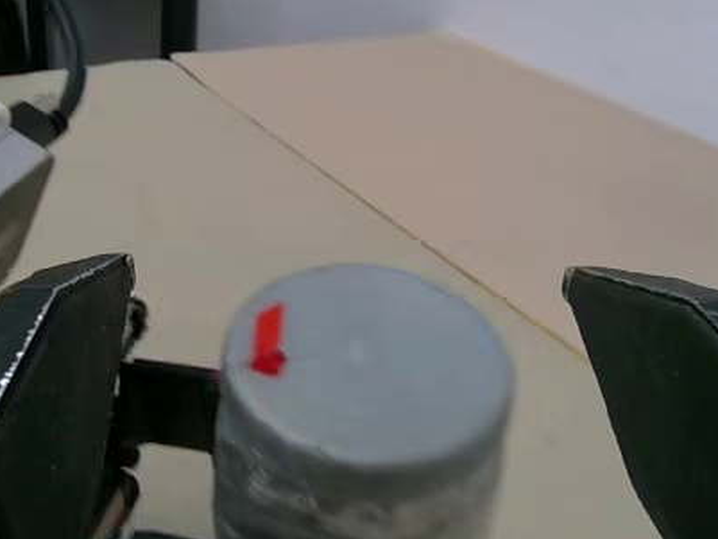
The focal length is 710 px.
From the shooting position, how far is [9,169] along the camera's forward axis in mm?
132

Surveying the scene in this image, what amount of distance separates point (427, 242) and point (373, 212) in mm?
49

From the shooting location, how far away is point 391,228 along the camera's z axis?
0.474 m

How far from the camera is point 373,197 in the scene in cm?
50.7

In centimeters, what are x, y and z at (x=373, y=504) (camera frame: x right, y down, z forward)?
(0.2, 3.5, 11.0)

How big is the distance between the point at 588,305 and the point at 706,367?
27mm

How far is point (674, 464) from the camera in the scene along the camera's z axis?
83 millimetres

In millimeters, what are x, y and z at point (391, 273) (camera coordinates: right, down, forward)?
(6, 0, 139)

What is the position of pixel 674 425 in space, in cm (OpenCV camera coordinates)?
(3.5, 1.7, 8.3)

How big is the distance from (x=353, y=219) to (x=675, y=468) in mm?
399

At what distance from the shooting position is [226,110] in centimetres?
61.0

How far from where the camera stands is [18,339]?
67 mm

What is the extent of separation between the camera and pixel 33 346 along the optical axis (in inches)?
2.61

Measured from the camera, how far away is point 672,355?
82mm

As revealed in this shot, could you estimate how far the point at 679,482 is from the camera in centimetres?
8.2

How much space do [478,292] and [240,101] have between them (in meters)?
0.320
